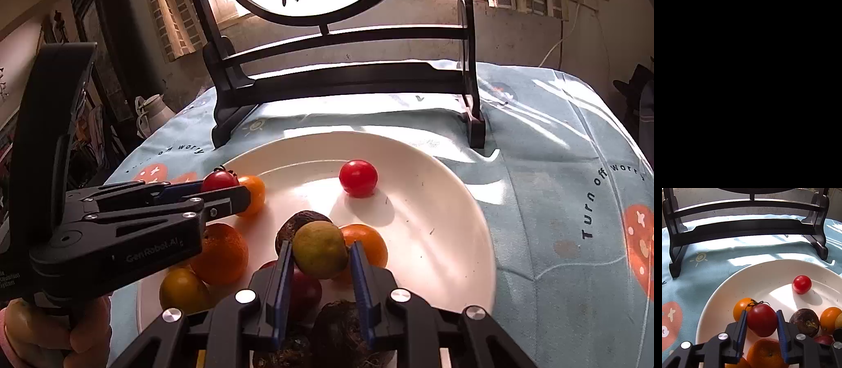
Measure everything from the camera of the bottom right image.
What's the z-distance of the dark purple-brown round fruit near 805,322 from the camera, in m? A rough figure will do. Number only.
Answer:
0.14
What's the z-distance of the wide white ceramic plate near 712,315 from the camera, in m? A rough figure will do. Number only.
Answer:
0.14
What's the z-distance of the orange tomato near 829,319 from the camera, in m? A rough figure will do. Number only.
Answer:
0.14
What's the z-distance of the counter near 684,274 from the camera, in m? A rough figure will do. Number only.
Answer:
0.21
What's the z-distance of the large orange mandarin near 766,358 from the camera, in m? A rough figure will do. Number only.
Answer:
0.10
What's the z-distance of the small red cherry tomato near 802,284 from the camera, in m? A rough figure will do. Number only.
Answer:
0.18
